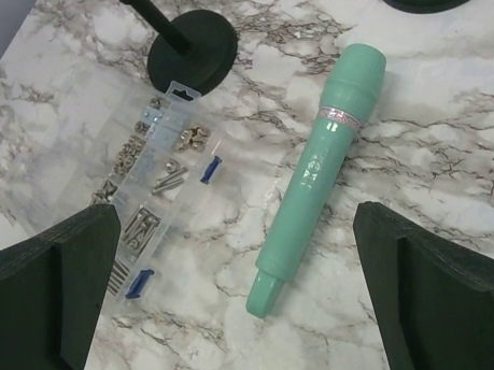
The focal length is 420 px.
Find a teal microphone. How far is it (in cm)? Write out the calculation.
Location: (355, 80)
Endpoints: (247, 311), (371, 47)
Size in pixels = sqrt((371 - 247)^2 + (311 - 47)^2) = 292 px
True size ≈ 23.4 cm
Depth = focal length * true size / size in pixels = 420 * 23.4 / 292 = 33.7 cm
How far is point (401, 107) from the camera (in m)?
0.357
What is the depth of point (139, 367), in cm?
37.8
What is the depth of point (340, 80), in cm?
34.0
